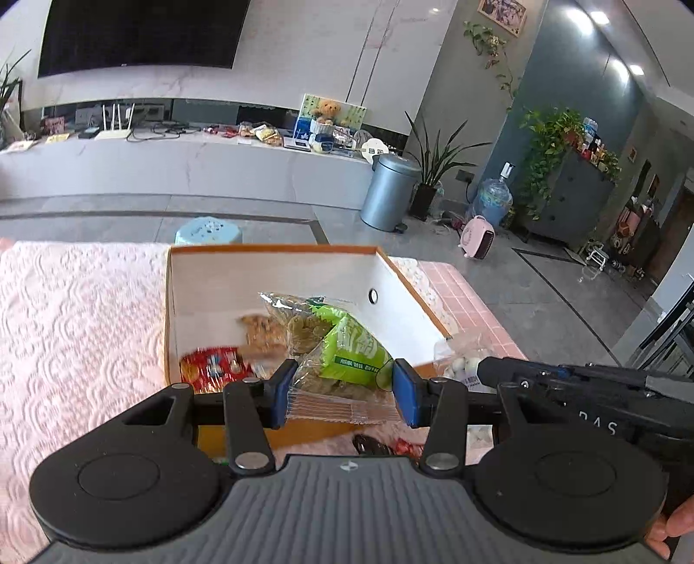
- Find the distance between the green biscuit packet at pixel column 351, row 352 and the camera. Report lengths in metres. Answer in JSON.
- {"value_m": 0.131}
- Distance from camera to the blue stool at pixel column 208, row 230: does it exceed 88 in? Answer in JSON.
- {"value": false}
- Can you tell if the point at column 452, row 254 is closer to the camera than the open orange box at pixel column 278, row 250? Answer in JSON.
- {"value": false}
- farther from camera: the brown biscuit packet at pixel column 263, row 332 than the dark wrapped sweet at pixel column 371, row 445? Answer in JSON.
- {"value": true}
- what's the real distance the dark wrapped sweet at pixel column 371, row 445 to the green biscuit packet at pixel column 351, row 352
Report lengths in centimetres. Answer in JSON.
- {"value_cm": 24.5}
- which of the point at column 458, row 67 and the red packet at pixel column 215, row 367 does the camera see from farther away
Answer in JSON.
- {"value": "point at column 458, row 67"}
